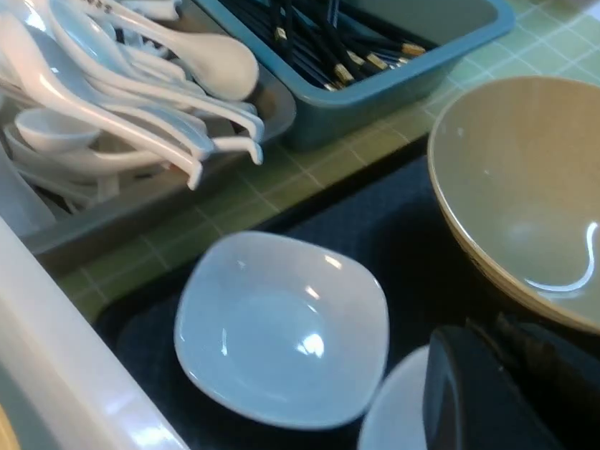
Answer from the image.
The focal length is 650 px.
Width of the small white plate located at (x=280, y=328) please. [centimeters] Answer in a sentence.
Side to side, the width of the small white plate located at (x=280, y=328) is about 12.8 centimeters.

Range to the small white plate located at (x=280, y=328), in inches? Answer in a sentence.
From where the picture was taken, the small white plate located at (x=280, y=328) is about 16.4 inches away.

